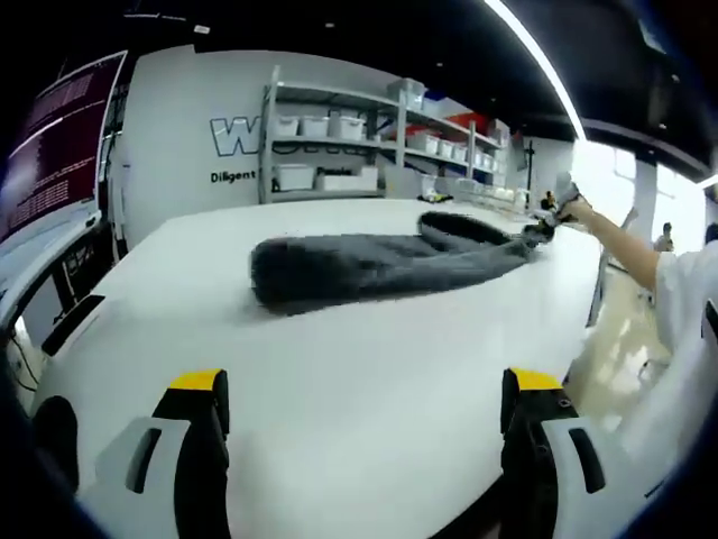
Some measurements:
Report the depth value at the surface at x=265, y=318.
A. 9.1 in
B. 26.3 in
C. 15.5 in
A
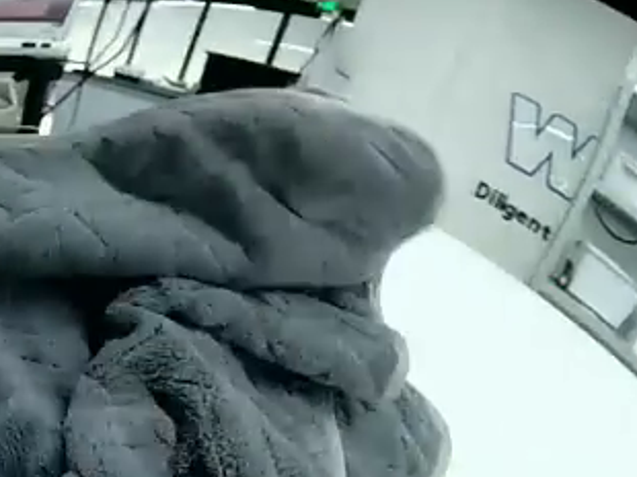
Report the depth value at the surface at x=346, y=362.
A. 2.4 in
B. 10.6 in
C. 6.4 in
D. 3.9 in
C
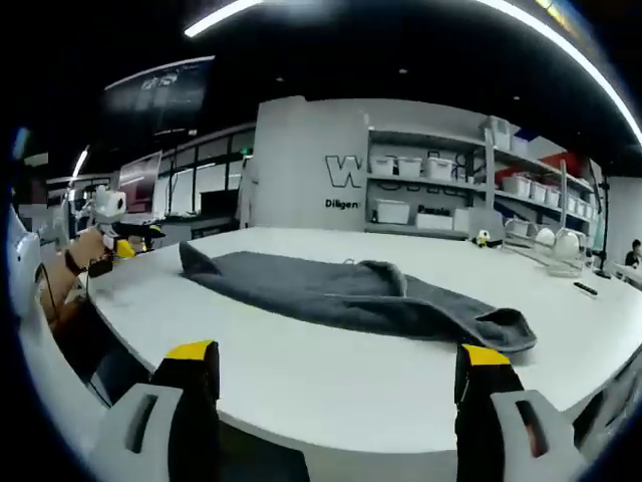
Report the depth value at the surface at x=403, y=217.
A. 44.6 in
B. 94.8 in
B
